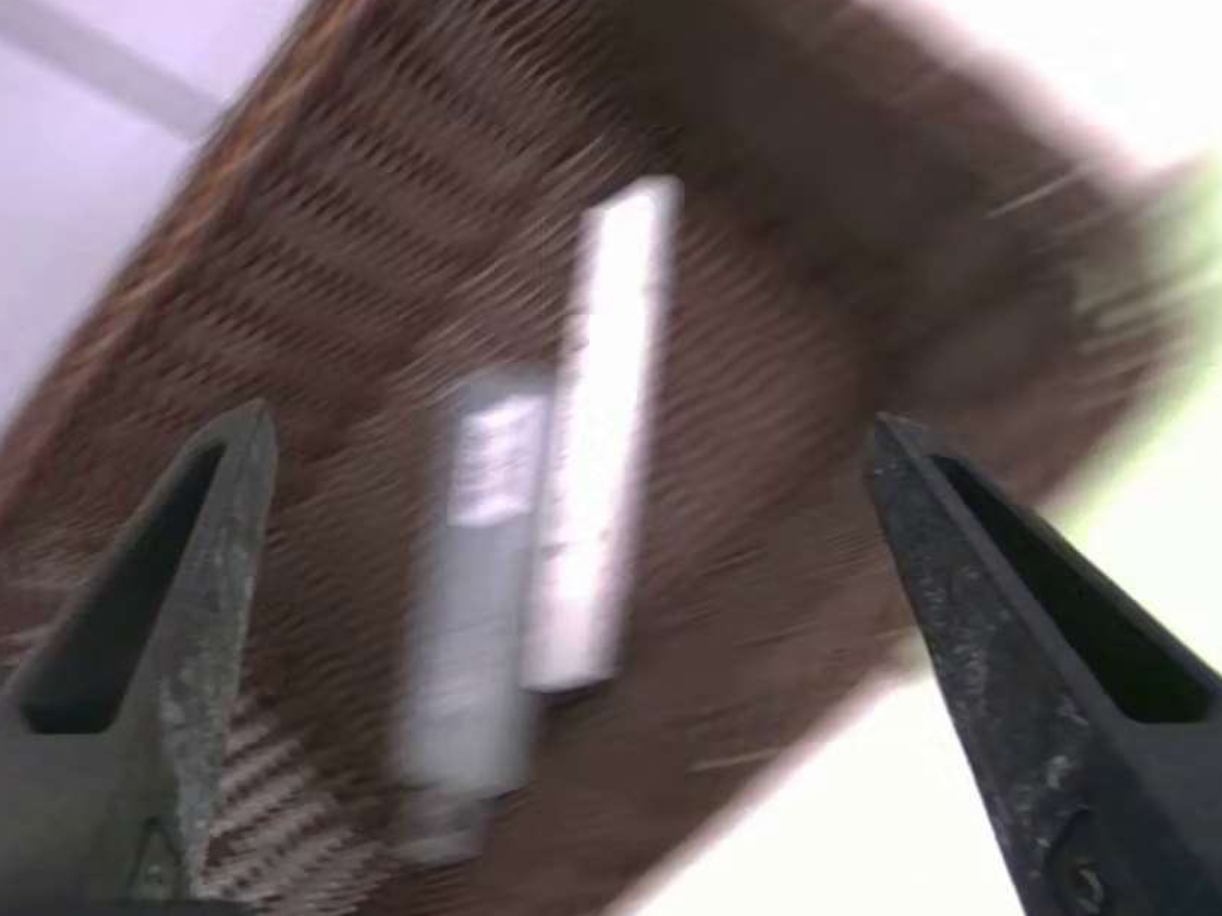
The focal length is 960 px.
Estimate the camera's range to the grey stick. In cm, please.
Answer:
Approximately 29.2 cm.
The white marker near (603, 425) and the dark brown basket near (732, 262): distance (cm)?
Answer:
About 6.1 cm.
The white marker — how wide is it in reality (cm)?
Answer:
Approximately 2.9 cm.
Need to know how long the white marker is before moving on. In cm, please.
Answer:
Around 15.5 cm, longest side.
